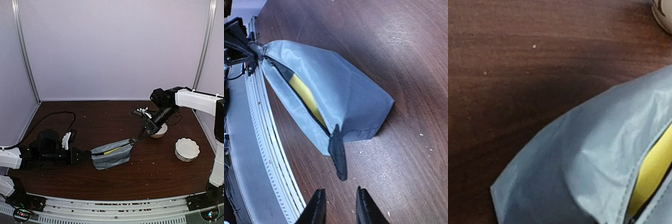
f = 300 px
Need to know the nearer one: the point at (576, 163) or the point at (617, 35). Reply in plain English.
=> Going with the point at (576, 163).
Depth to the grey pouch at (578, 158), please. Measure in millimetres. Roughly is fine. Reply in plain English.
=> Estimated at 116 mm.
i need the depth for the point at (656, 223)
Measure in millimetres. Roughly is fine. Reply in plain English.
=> Approximately 121 mm.
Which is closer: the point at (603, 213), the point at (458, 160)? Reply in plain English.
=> That's the point at (603, 213).
